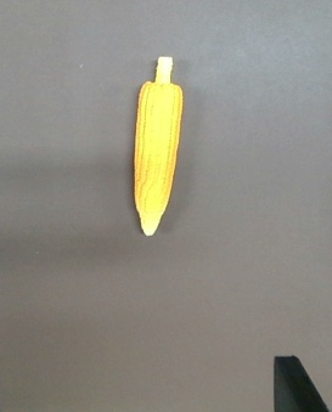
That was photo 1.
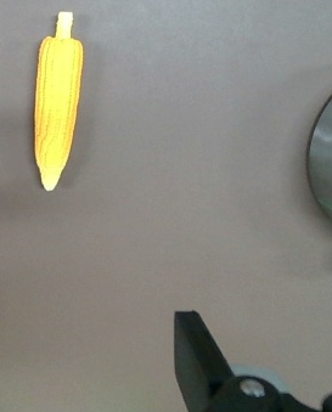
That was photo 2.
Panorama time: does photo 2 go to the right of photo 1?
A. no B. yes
B. yes
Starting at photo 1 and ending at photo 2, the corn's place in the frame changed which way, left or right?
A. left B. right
A. left
